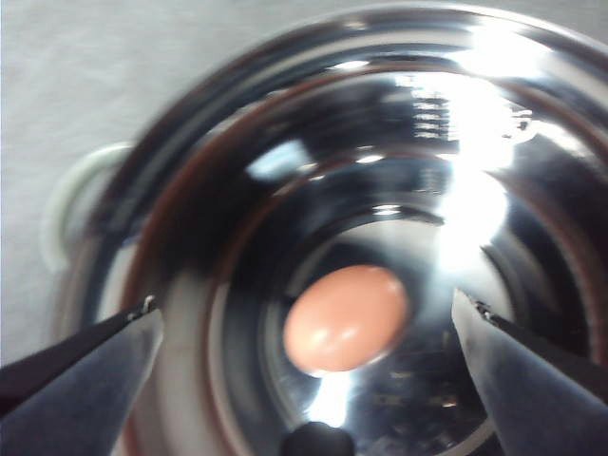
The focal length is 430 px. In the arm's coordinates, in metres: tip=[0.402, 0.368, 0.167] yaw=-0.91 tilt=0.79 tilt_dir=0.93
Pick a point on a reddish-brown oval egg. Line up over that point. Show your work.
Reddish-brown oval egg: pixel (347, 320)
Going straight down, the gripper lands at: (344, 334)
Offset right in the picture ≈ 0.001 m
Offset up in the picture ≈ 0.005 m
Picture right, in the arm's axes = (cos(yaw), sin(yaw)) = (cos(-0.91), sin(-0.91)) = (0.614, -0.790)
Picture up, in the arm's axes = (-sin(yaw), cos(yaw)) = (0.790, 0.614)
Move = offset right × picture right + offset up × picture up = 0.001 × (0.614, -0.790) + 0.005 × (0.790, 0.614) = (0.005, 0.002) m
New position = tip + move = (0.402, 0.368) + (0.005, 0.002) = (0.407, 0.370) m
Distance to move = √(0.005² + 0.002²) = 0.005 m
Lined up already (within 0.02 m)? 0.005 < 0.02, so yes
